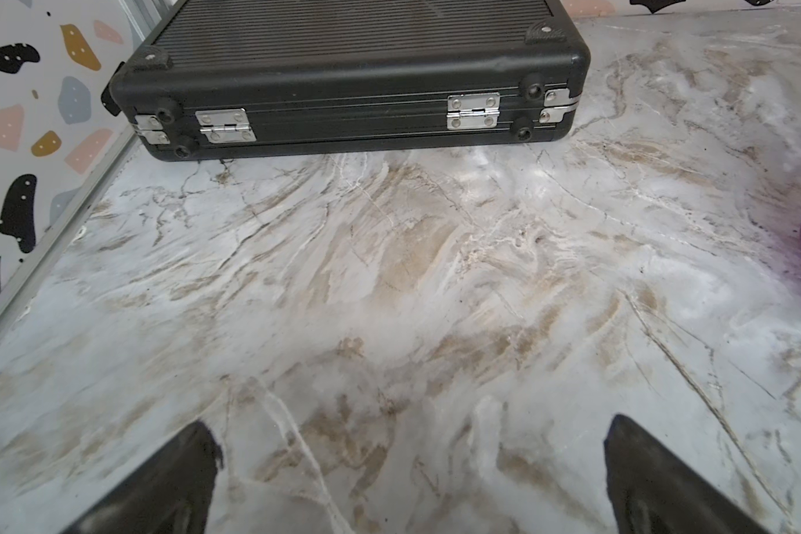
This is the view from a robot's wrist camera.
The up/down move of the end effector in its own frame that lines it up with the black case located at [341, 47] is 6.5 centimeters up.
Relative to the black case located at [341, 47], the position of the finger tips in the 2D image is lower.
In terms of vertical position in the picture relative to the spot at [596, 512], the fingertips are further up.
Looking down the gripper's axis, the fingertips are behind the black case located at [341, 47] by 20.9 centimeters.
